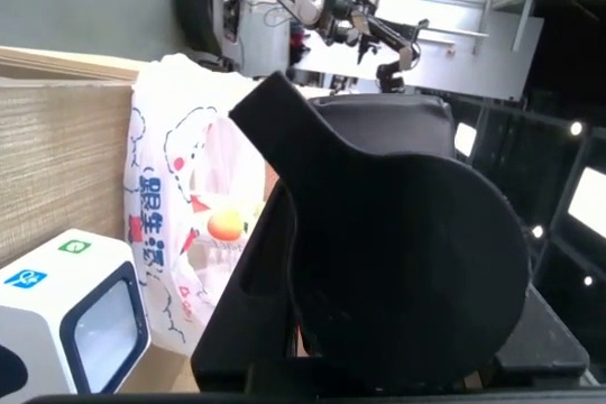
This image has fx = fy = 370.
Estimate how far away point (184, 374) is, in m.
0.621
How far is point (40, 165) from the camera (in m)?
0.259
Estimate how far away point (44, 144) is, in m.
0.259
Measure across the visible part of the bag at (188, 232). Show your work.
True span ≈ 32.4 cm
Edge pixels: (176, 352), (205, 70)
Span in the image = sqrt((205 - 176)^2 + (352 - 70)^2) = 283 px
